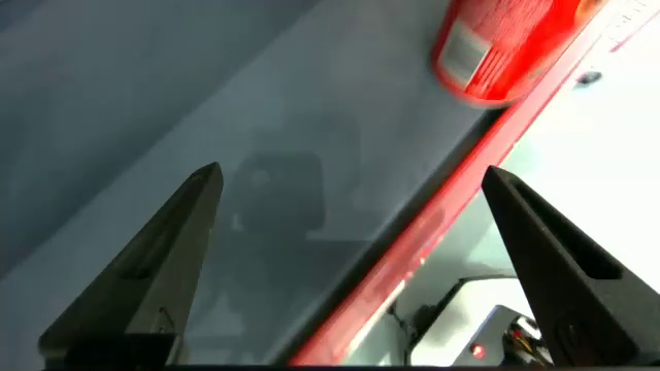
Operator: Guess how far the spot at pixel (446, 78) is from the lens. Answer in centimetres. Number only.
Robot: 20.7
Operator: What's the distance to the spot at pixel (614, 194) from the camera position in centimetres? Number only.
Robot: 109.6
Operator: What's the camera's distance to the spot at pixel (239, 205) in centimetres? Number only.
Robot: 19.2
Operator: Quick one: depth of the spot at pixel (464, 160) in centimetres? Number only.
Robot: 19.8
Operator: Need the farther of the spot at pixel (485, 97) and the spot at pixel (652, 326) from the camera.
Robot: spot at pixel (485, 97)
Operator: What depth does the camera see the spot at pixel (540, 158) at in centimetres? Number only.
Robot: 115.1
